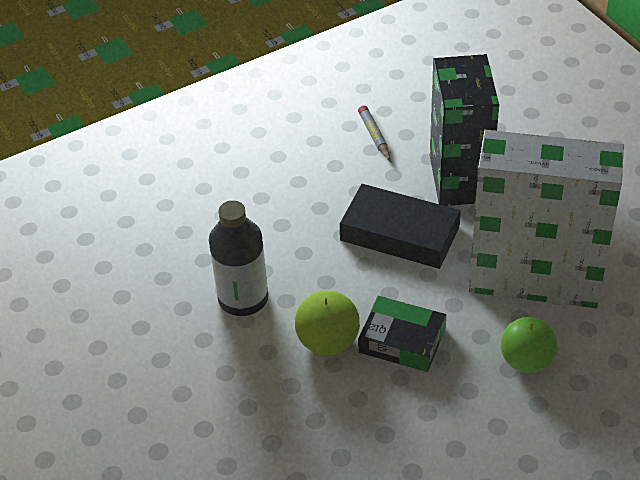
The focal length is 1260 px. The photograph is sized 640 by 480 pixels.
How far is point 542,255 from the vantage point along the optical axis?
1444 millimetres

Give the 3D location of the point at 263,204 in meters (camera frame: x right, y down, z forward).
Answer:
(-0.073, -0.046, 1.630)

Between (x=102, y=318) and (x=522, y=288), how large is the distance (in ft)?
1.648

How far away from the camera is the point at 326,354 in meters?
1.441

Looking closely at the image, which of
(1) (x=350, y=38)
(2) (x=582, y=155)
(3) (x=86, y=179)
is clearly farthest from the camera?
(1) (x=350, y=38)

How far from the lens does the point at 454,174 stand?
157.3 centimetres

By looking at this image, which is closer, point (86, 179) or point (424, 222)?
point (424, 222)

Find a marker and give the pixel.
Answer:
(374, 131)

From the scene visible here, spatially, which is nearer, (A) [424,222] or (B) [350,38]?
(A) [424,222]

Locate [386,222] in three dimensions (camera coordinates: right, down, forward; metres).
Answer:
(0.082, -0.022, 1.556)

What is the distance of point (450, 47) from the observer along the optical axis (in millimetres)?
1825

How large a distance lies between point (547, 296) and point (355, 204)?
265 millimetres

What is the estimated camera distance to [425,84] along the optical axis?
1.773m

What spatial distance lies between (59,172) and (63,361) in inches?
12.47

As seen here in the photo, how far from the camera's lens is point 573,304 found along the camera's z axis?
1497mm

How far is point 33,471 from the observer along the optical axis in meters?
1.375

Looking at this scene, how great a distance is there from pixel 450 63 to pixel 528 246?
0.259 metres

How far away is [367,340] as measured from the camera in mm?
1441
